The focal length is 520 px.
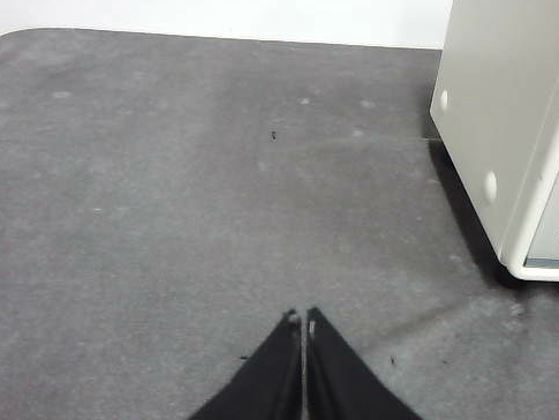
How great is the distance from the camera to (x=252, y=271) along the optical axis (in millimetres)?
312

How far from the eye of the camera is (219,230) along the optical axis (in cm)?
34.6

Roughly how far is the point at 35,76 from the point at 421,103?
15.83 inches

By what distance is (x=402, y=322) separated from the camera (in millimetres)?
281

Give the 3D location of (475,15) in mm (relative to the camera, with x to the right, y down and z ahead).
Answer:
(130, -129, 342)

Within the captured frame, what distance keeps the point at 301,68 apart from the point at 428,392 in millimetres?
445

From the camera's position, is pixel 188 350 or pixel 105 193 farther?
pixel 105 193

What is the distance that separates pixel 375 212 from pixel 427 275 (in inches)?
2.70

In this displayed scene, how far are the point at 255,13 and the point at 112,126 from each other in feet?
0.99

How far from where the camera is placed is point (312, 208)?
0.37m

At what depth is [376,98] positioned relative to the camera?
539 mm

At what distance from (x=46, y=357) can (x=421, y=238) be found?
0.746ft

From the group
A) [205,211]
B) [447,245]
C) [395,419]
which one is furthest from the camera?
[205,211]

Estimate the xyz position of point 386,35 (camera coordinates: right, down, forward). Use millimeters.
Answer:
(143, -234, 690)

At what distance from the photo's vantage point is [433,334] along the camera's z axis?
0.27m

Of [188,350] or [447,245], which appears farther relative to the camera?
[447,245]

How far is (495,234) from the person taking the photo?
0.29 meters

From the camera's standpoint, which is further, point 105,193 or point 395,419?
point 105,193

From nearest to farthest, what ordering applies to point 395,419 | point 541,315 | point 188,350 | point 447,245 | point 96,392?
point 395,419
point 96,392
point 188,350
point 541,315
point 447,245

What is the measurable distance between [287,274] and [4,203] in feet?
0.66

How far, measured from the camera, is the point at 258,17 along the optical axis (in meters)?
0.69

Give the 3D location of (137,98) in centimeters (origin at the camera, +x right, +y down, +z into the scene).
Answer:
(-13.9, -10.9, 52.0)

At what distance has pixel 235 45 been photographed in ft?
2.20
